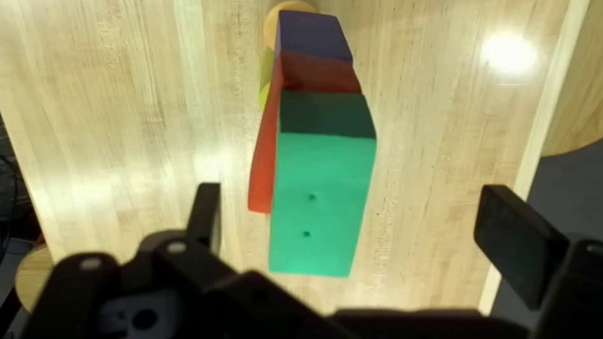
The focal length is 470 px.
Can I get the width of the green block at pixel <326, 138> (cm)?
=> 3.8 centimeters
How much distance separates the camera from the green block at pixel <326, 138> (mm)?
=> 175 millimeters
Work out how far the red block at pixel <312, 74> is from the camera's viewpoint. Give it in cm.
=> 21.1 centimeters
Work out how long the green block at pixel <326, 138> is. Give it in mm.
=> 82 millimeters
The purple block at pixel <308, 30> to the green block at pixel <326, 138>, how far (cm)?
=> 11.0 centimeters
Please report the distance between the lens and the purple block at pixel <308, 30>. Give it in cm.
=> 26.5 centimeters
